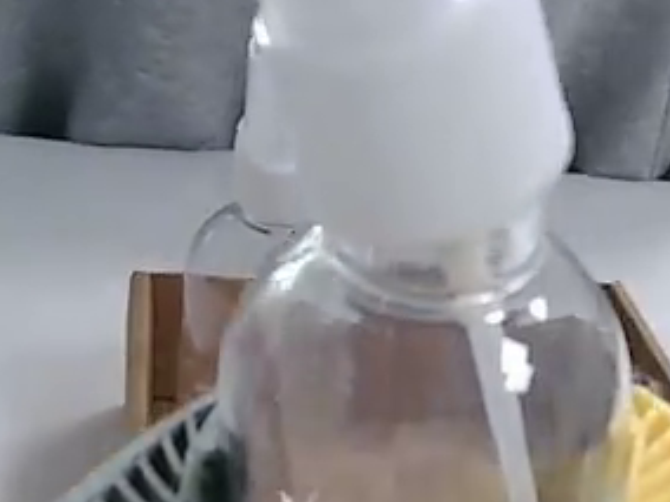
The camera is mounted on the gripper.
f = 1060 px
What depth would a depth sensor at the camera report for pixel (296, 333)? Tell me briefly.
That's 10.5 centimetres.
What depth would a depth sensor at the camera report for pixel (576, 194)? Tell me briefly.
That's 55.0 centimetres.
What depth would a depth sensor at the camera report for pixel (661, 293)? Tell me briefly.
That's 49.2 centimetres.
